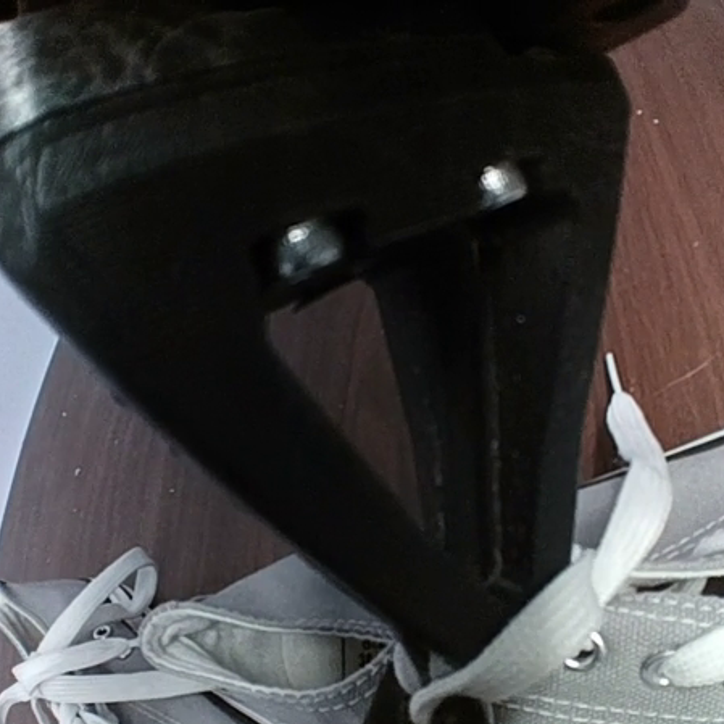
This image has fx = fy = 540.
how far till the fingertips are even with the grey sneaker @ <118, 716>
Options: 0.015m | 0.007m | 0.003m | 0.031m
0.031m
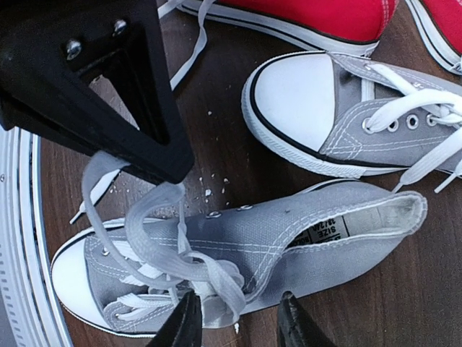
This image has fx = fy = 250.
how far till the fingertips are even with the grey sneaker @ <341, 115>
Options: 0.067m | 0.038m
0.067m
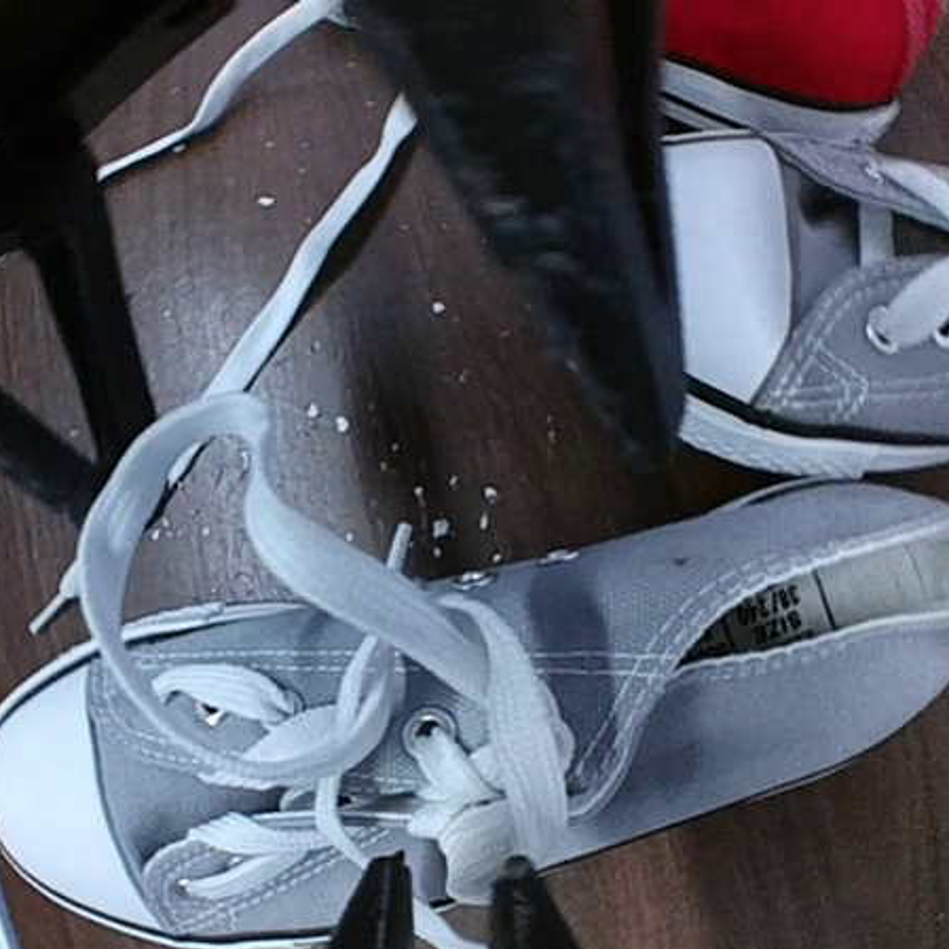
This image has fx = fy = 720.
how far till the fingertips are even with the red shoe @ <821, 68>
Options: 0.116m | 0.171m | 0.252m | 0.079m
0.116m
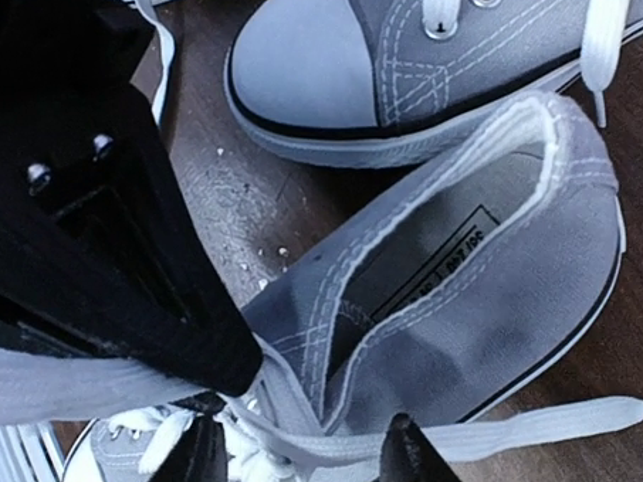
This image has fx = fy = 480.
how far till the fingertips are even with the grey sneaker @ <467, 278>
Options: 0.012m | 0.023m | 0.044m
0.023m
